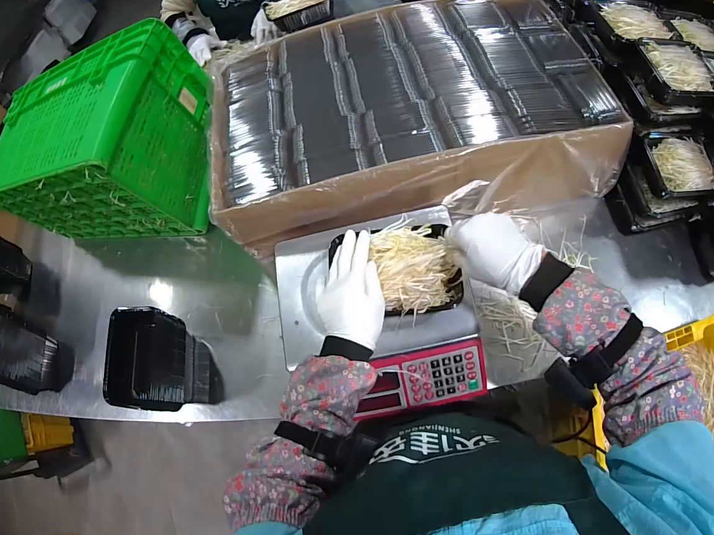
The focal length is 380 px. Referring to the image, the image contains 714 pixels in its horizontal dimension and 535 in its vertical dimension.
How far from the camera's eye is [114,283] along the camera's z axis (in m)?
0.823

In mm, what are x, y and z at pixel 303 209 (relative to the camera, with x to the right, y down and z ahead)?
(-81, -88, 579)

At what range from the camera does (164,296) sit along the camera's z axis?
2.547 feet

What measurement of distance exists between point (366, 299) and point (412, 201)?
22.1 cm

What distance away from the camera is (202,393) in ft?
2.250

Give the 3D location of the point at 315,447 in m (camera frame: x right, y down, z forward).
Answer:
(-0.044, 0.200, 0.392)

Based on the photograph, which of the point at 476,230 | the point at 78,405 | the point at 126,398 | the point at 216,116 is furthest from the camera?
the point at 78,405

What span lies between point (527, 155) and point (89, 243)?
3.574 ft

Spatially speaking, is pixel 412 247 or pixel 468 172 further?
pixel 468 172

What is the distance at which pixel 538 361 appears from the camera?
23.58 inches

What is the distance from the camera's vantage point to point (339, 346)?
1.531ft

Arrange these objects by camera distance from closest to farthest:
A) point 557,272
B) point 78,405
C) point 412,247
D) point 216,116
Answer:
1. point 557,272
2. point 412,247
3. point 216,116
4. point 78,405

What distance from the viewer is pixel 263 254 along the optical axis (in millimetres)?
715

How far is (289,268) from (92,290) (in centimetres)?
62.0

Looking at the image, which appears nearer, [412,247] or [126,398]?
[412,247]

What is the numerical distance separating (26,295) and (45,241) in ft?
0.686

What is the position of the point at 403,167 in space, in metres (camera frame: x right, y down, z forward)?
(0.067, -0.144, 0.539)

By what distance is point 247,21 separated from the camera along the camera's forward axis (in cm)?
93.1

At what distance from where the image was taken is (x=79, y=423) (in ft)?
4.742

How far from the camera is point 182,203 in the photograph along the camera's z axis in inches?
28.72

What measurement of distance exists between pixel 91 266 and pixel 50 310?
21.3 centimetres

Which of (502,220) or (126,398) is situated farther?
(126,398)

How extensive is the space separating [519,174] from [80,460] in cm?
215.7
